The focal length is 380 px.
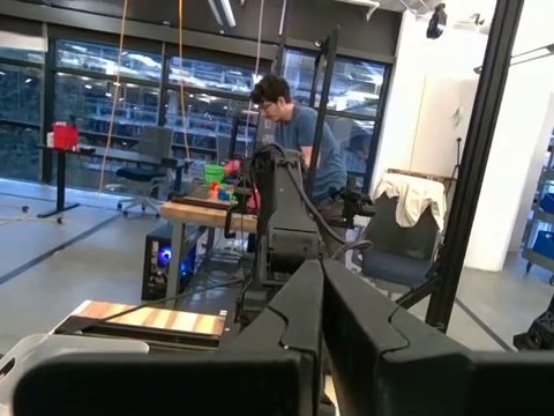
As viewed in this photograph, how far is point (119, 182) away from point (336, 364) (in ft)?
16.481

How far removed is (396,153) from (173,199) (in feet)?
11.187

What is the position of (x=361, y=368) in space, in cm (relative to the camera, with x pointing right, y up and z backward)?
(1.6, -2.9, -6.8)

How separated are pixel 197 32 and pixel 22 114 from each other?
7.740 ft

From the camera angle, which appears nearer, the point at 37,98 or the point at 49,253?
the point at 49,253

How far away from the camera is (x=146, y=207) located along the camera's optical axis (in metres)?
4.717

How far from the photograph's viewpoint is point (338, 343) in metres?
0.083

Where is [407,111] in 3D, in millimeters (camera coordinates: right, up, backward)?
(1661, 1220, -4676)

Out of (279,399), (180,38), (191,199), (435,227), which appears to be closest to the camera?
(279,399)

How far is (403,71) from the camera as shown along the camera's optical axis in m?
4.606

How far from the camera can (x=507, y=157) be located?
402.5cm

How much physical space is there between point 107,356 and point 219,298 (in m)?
2.419

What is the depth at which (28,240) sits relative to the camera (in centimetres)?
337.0

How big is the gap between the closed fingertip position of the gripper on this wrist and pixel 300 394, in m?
0.074

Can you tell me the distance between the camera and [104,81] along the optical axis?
14.921 ft

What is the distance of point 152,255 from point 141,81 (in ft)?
9.206

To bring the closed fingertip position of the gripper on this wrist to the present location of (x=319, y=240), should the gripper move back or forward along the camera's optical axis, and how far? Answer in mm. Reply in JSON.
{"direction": "forward", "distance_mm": 342}

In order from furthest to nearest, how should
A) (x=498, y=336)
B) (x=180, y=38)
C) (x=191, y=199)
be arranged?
1. (x=180, y=38)
2. (x=498, y=336)
3. (x=191, y=199)

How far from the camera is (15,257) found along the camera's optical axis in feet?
9.924

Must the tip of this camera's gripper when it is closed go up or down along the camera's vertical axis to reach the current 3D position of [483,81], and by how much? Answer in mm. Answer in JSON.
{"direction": "up", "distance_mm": 241}

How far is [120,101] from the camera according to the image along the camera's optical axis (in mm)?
4581

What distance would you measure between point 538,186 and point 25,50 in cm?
627.9

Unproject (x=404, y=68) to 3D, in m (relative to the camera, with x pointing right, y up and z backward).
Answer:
(1.592, 1.733, -4.601)

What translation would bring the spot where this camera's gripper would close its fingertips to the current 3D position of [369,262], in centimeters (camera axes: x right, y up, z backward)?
(60.8, -34.7, -236.8)

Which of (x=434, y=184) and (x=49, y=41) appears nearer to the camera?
(x=434, y=184)

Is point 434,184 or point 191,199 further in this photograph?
point 434,184

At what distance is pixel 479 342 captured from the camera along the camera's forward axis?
2705mm
